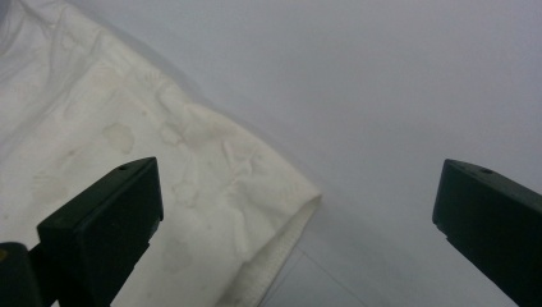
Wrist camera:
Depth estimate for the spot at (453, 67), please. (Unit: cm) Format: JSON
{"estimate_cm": 17.5}
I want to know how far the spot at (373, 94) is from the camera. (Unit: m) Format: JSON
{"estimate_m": 0.172}
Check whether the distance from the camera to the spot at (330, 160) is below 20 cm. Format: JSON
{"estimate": true}
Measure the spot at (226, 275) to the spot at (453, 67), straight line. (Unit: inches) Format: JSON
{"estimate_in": 7.3}
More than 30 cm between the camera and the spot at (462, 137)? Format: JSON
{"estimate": false}
